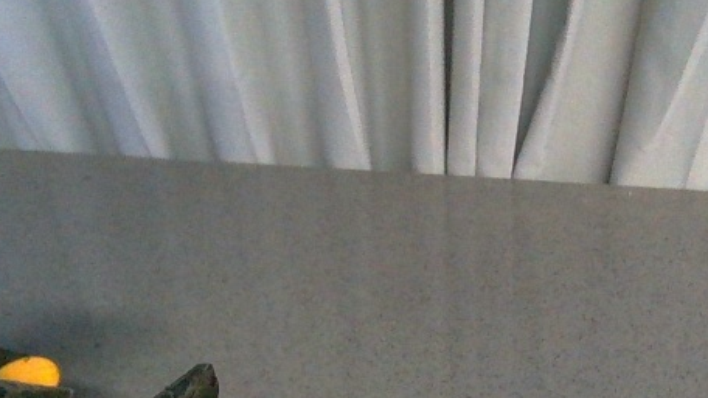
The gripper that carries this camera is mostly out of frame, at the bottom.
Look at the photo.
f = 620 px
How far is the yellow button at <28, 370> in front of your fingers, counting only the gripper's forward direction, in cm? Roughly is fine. 18
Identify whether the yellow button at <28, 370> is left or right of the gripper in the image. left
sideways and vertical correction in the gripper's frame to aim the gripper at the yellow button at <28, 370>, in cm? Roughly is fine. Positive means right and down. -23, 16
